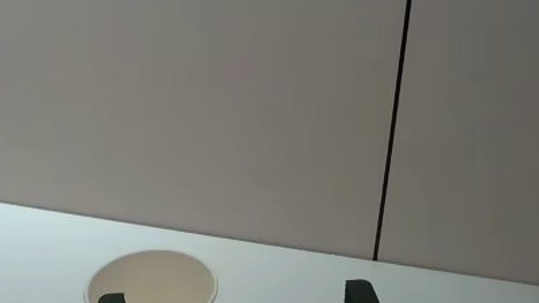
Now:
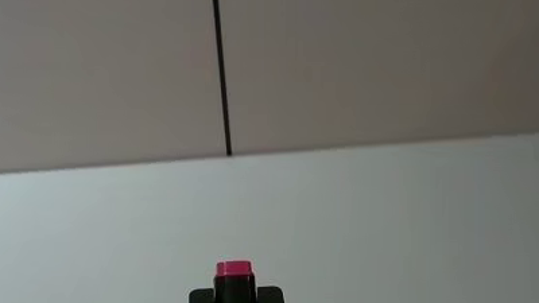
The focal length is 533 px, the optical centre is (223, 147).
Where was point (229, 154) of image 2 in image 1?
[375, 259]
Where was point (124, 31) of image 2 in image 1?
[322, 146]
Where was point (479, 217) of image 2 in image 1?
out of view
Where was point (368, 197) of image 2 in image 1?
out of view
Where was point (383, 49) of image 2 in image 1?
[520, 197]
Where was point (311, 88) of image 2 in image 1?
[456, 216]
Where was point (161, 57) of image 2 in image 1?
[343, 169]
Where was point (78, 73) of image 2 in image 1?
[281, 169]
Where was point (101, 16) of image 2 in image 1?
[309, 133]
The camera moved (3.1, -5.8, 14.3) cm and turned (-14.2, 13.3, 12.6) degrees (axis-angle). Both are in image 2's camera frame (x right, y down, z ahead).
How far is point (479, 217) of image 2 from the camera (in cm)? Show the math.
Same point in image 1: out of view, so can't triangulate
Depth by eye ≈ 39.3 cm
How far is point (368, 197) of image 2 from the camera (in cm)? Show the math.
Same point in image 1: out of view, so can't triangulate
Depth by eye ≈ 41.6 cm
